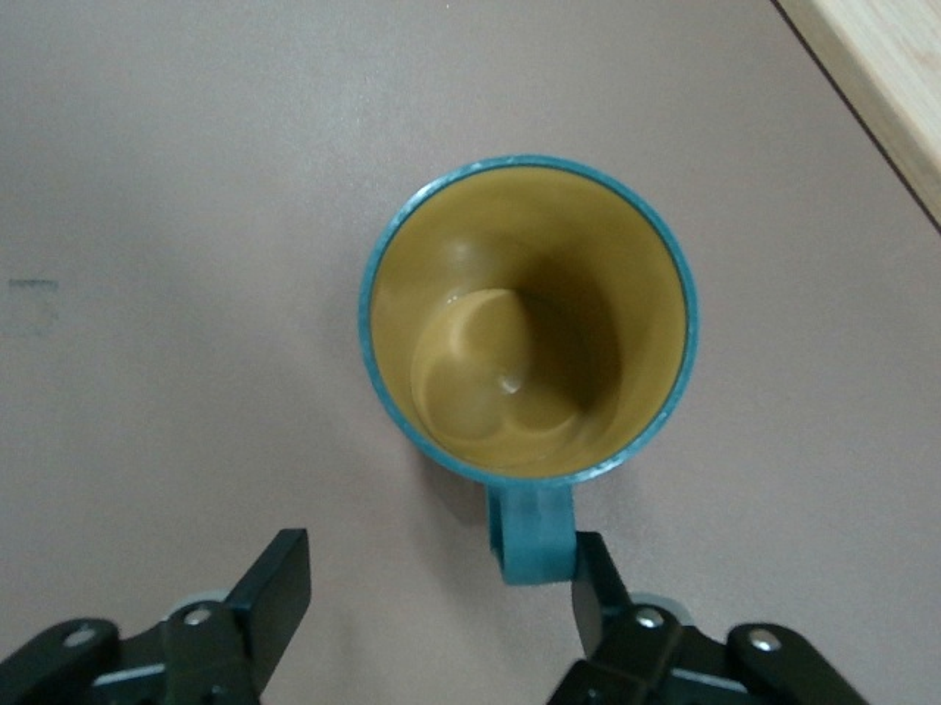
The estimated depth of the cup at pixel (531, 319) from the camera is two hundred twenty-eight millimetres.
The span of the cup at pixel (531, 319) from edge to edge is eighty millimetres.
